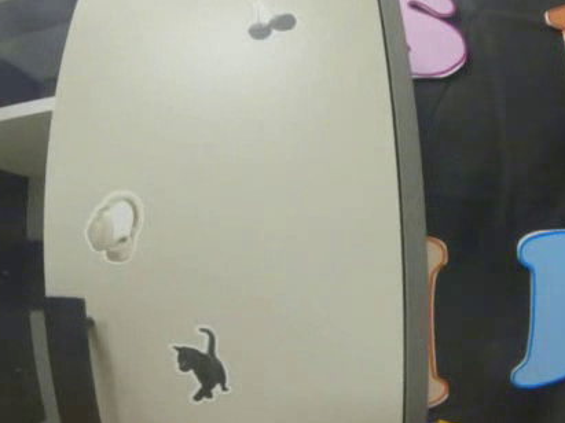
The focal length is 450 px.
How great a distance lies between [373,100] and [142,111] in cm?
17.3

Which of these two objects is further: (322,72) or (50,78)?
(50,78)

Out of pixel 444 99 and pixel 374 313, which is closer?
pixel 374 313

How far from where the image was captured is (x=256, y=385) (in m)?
0.29

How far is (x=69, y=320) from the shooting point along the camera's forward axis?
27.0 centimetres

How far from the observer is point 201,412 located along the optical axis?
0.28 meters

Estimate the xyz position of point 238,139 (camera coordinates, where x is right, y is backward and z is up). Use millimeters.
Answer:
(-32, -311, 59)

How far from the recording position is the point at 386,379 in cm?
28.0

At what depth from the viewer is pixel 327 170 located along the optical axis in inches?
11.92

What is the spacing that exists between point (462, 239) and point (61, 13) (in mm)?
666

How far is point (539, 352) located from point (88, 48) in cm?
79.0

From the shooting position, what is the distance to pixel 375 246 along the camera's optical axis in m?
0.29

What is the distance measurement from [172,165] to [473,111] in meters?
0.56

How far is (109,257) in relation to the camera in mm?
306

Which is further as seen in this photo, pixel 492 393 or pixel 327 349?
pixel 492 393

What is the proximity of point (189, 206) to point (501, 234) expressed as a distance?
1.777 feet

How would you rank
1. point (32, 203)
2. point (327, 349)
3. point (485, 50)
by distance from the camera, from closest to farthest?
point (327, 349), point (32, 203), point (485, 50)

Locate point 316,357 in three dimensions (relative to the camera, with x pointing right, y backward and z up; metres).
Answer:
(0.023, -0.287, -0.114)

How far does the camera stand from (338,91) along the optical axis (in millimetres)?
310

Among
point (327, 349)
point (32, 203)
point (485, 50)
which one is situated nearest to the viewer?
point (327, 349)

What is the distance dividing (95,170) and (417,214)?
0.24 metres

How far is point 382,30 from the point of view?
31.8cm

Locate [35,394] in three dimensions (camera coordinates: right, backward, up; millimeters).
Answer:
(-395, -557, -313)
